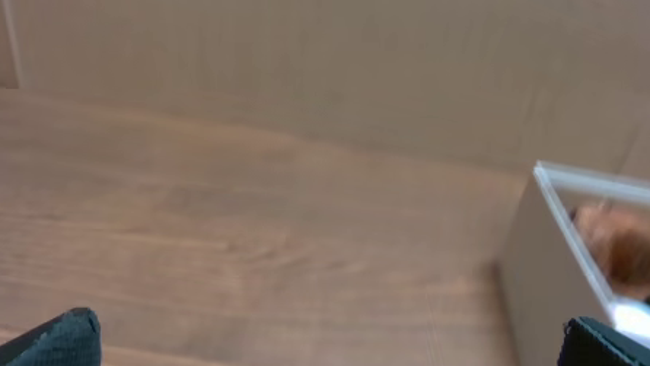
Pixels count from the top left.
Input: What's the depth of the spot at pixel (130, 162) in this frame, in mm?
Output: Around 509 mm.
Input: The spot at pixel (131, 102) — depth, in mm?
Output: Around 625 mm.
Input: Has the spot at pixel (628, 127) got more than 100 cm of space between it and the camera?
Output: No.
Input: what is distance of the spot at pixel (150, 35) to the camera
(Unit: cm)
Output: Around 57.9 cm.
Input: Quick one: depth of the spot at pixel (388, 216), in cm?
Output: Around 48.9 cm.
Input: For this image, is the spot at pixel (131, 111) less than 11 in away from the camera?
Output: No.
